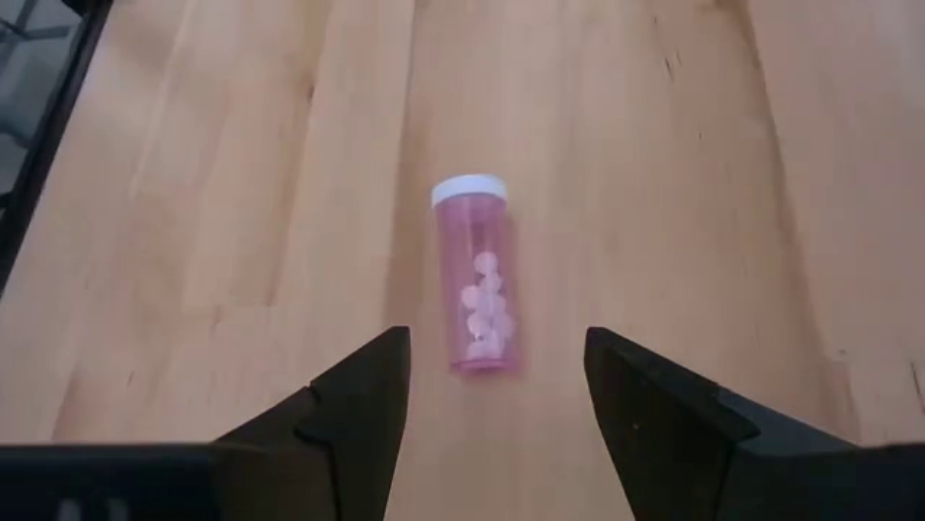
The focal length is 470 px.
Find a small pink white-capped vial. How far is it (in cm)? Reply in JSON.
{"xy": [474, 278], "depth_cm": 16.4}
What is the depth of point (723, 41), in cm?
17.8
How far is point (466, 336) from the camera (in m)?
0.158
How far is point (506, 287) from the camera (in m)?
0.164
